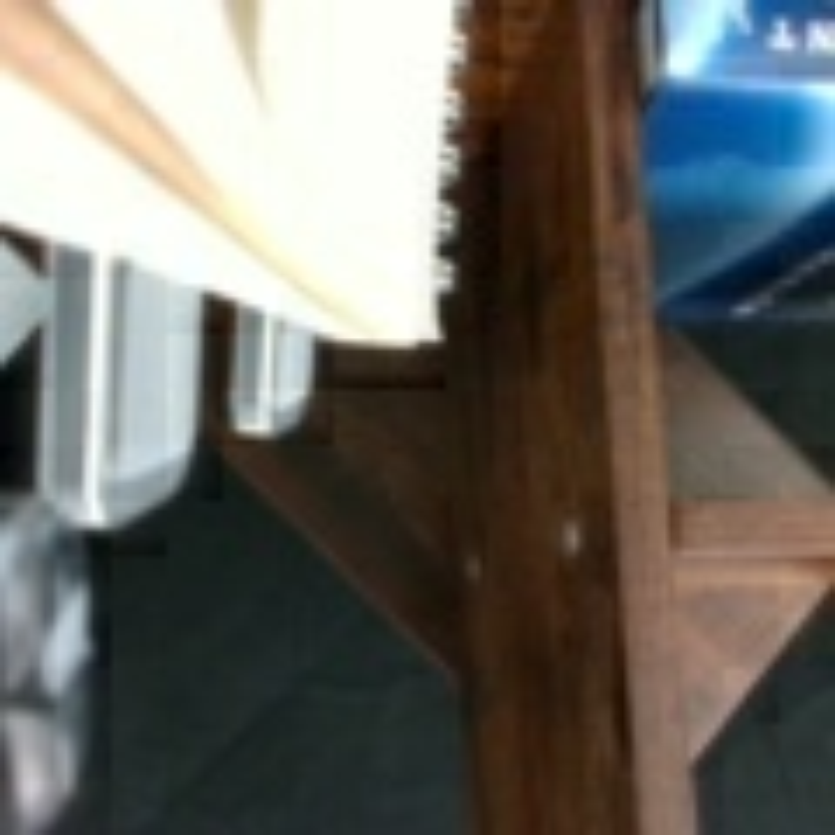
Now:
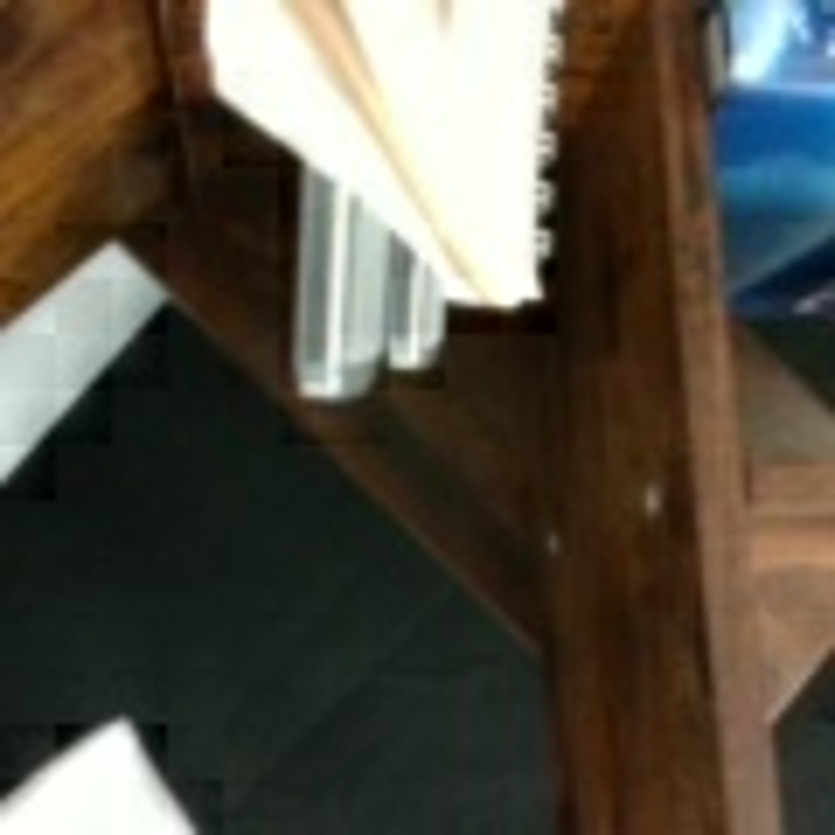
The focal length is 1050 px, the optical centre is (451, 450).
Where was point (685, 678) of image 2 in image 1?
[604, 739]
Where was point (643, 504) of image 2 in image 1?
[565, 540]
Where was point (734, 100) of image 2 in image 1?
[666, 97]
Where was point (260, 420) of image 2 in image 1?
hidden
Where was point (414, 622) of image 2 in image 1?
[339, 631]
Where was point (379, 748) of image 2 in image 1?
[301, 762]
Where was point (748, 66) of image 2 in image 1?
[681, 60]
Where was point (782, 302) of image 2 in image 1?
[720, 306]
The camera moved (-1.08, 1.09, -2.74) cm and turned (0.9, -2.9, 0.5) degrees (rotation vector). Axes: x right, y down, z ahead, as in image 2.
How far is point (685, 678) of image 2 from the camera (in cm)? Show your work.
Match in image 1: (604, 739)
Lens distortion: small
Without the rotation = (604, 739) rotated by (-0.9, 2.9, -0.5) degrees = (662, 758)
Parallax in y = 758 - 678 = 80 px
Pixels from centre = 758 - 450 = 308 px
Depth = (focal length · move down - pixels from centre · move ahead) / parallax = (1050 · 1.09 - 308 · (-2.74)) / 80 = (1144.5 - (-843.92)) / 80 = 1988.42 / 80 = 24.9 cm
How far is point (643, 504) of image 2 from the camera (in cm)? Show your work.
Match in image 1: (565, 540)
Lens distortion: small
Without the rotation = (565, 540) rotated by (-0.9, 2.9, -0.5) degrees = (620, 556)
Parallax in y = 556 - 504 = 52 px
Pixels from centre = 556 - 450 = 106 px
Depth = (focal length · move down - pixels from centre · move ahead) / parallax = (1050 · 1.09 - 106 · (-2.74)) / 52 = (1144.5 - (-290.44)) / 52 = 1434.94 / 52 = 27.6 cm
